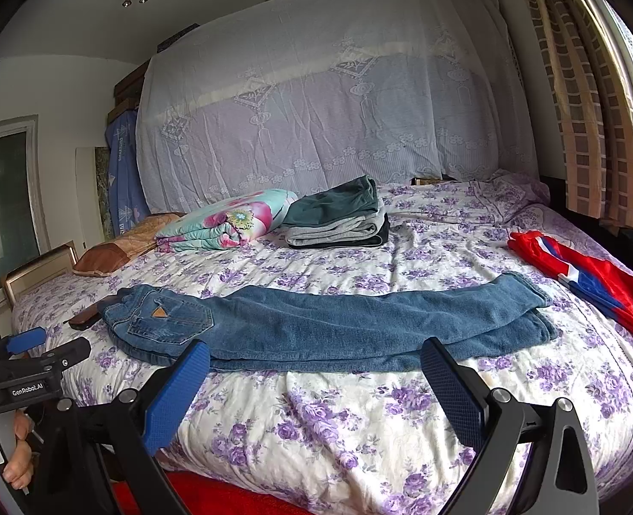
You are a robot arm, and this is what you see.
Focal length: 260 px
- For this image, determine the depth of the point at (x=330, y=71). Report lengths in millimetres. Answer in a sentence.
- The estimated depth of the point at (x=330, y=71) from the camera is 887 mm.
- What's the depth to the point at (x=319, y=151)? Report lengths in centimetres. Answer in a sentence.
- From the lens, the point at (x=319, y=151) is about 101.7 cm away.
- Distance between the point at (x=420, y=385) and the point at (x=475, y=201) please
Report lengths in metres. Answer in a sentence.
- The actual distance between the point at (x=420, y=385) and the point at (x=475, y=201) is close to 0.767 m.
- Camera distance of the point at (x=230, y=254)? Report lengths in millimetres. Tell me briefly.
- The point at (x=230, y=254) sits 690 mm from the camera.
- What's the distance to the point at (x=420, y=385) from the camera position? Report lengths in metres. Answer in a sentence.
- The range from the camera to the point at (x=420, y=385) is 0.226 m.
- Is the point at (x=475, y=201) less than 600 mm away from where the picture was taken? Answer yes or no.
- No.
